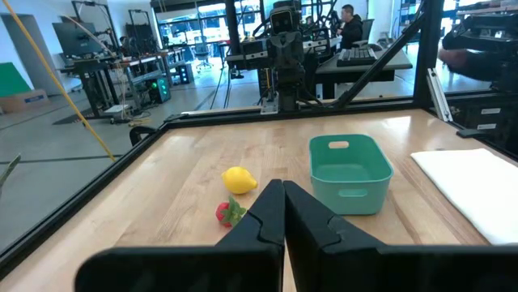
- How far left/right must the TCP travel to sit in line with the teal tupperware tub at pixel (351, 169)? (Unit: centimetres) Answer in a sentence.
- Relative to the jaws, the side-to-side position of the teal tupperware tub at pixel (351, 169) is 14.5 centimetres right.
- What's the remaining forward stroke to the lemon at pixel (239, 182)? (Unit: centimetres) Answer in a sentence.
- Projected onto the approach axis, the distance from the fingertips to the lemon at pixel (239, 182) comes to 27.1 centimetres.
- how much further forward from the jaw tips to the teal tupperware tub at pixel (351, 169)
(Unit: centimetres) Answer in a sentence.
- The remaining forward travel before the fingers are even with the teal tupperware tub at pixel (351, 169) is 31.5 centimetres.
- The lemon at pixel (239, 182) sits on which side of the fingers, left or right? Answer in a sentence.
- The lemon at pixel (239, 182) is positioned to the gripper's left.
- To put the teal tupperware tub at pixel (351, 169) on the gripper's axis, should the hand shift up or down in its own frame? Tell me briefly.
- Move the gripper down.
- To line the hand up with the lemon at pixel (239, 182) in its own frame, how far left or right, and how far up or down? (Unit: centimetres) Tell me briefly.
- The gripper should go 4.4 centimetres left and 13.5 centimetres down.
